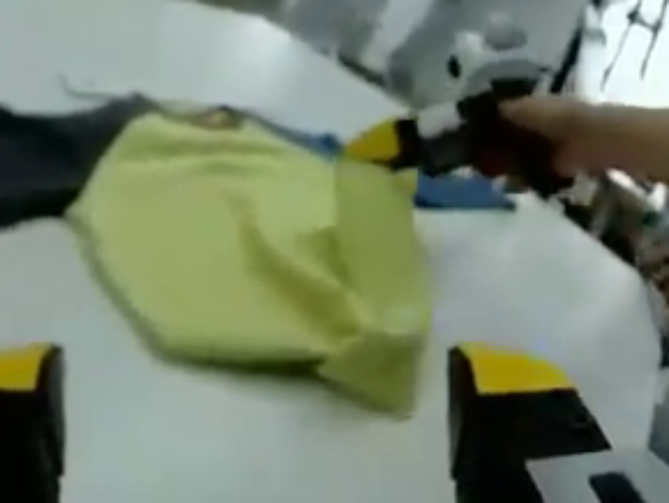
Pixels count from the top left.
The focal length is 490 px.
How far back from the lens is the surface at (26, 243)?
238 mm.
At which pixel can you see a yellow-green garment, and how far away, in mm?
(243, 250), 323 mm
